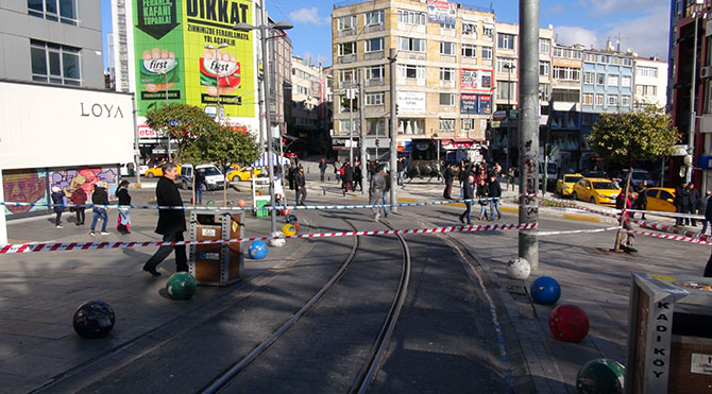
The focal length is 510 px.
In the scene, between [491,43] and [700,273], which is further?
[491,43]

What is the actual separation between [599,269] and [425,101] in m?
44.7

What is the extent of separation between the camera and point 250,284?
8.75 m

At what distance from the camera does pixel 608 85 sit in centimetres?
6312

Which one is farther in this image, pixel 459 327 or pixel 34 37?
pixel 34 37

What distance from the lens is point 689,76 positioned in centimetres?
3186

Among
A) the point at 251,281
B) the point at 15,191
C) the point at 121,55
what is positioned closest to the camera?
the point at 251,281

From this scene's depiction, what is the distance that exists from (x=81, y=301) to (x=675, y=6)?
5435cm

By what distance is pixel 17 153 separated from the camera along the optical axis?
17391 millimetres

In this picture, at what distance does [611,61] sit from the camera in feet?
207

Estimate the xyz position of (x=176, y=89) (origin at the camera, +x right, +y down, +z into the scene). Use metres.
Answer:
(-19.68, -11.80, 55.62)

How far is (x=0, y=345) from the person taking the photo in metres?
5.76

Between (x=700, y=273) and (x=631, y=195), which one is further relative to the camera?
(x=631, y=195)

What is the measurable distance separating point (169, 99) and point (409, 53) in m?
26.6

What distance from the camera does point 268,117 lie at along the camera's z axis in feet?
42.3

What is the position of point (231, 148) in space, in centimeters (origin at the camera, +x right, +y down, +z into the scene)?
(-460, -180, 1862)

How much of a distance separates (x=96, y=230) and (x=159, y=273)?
759cm

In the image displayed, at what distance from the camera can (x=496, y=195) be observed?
17.2 m

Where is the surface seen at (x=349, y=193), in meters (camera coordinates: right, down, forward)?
(-0.38, -0.18, 27.98)

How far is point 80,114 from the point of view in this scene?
64.3ft

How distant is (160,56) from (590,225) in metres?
50.8

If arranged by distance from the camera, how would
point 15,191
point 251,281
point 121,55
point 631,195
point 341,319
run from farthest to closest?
point 121,55, point 15,191, point 631,195, point 251,281, point 341,319

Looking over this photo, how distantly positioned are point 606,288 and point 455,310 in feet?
9.95
